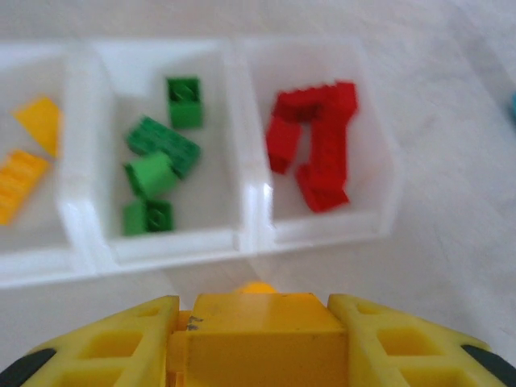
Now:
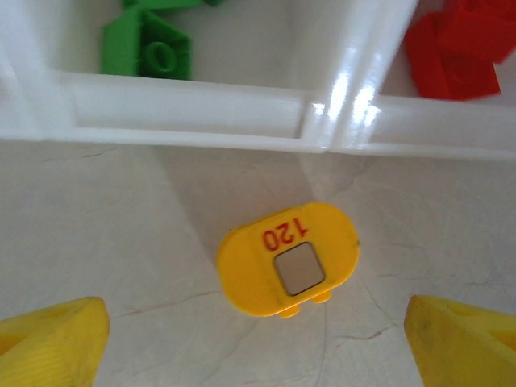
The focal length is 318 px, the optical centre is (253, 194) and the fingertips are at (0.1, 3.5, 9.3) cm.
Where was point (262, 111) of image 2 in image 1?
[213, 241]
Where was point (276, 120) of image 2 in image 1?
[222, 243]
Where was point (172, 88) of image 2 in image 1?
[164, 237]
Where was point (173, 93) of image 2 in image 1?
[166, 241]
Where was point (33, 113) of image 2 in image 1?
[95, 262]
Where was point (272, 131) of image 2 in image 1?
[221, 249]
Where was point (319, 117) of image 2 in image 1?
[244, 238]
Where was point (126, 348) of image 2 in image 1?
out of view
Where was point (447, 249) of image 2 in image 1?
[342, 290]
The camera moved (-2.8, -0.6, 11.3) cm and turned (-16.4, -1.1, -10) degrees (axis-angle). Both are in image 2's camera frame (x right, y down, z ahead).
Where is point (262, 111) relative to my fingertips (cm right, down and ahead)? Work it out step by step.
Same point in image 1: (213, 241)
Lens distortion: small
Without the rotation = (213, 241) rotated by (16.4, 1.1, 10) degrees = (220, 143)
Shift in x = 220 − 262 = -42 px
Pixels from centre = 220 − 253 = -33 px
Depth = (focal length × move right − pixels from centre × move ahead) ÷ shift = (318 × (-2.8) − (-33) × 11.3) ÷ (-42) = (-890.4 − (-372.9)) ÷ (-42) = -517.5 ÷ (-42) = 12.3 cm
Right of the camera = (x − centre x) × depth ÷ focal length = (262 − 253) × 12.3 ÷ 318 = 0.3 cm
Down from the camera = (y − centre y) × depth ÷ focal length = (111 − 194) × 12.3 ÷ 318 = -3.2 cm
From the fingertips = (right, down, depth) − fingertips = (0.3, -3.2, 12.3) − (0.1, 3.5, 9.3) = (0.2, -6.7, 3.0) cm
Between the fingers? no
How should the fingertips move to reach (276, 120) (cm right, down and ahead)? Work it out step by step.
Same point in image 1: (222, 243)
Lens distortion: small
Without the rotation = (222, 243) rotated by (16.4, 1.1, 10) degrees = (228, 146)
Shift in x = 228 − 276 = -48 px
Pixels from centre = 228 − 253 = -25 px
Depth = (focal length × move right − pixels from centre × move ahead) ÷ shift = (318 × (-2.8) − (-25) × 11.3) ÷ (-48) = (-890.4 − (-282.5)) ÷ (-48) = -607.9 ÷ (-48) = 12.7 cm
Right of the camera = (x − centre x) × depth ÷ focal length = (276 − 253) × 12.7 ÷ 318 = 0.9 cm
Down from the camera = (y − centre y) × depth ÷ focal length = (120 − 194) × 12.7 ÷ 318 = -3.0 cm
From the fingertips = (right, down, depth) − fingertips = (0.9, -3.0, 12.7) − (0.1, 3.5, 9.3) = (0.8, -6.5, 3.4) cm
Between the fingers? no
